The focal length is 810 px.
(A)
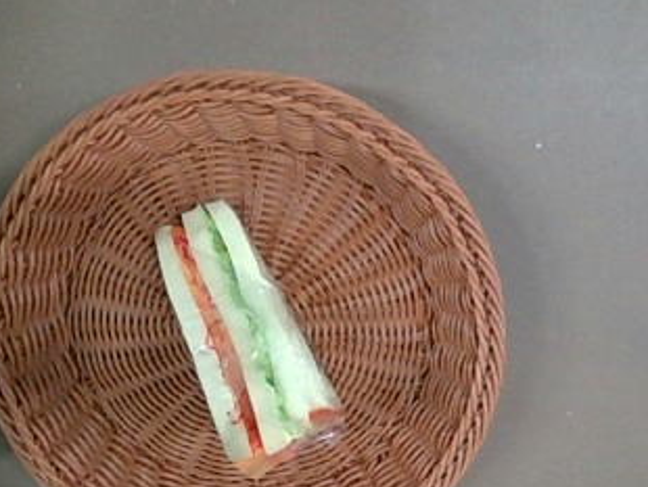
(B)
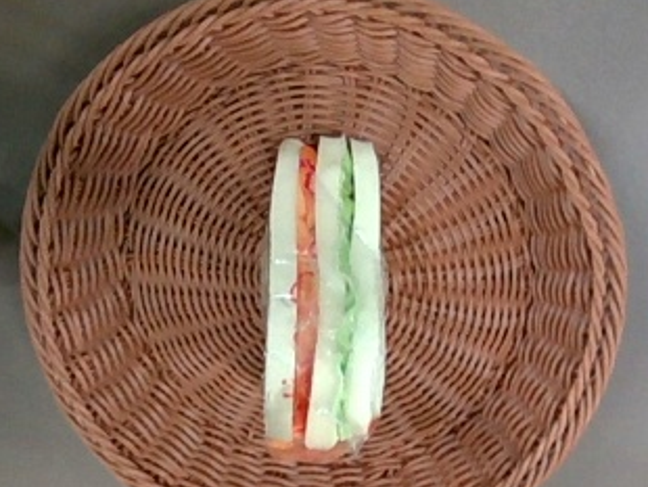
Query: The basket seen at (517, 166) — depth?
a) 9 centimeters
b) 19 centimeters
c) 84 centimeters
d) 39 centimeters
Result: d
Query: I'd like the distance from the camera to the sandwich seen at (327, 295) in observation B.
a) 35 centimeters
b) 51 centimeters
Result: a
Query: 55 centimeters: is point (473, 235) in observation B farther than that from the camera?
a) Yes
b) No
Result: b
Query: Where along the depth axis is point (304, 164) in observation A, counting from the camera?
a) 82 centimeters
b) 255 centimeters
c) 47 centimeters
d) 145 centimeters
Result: c
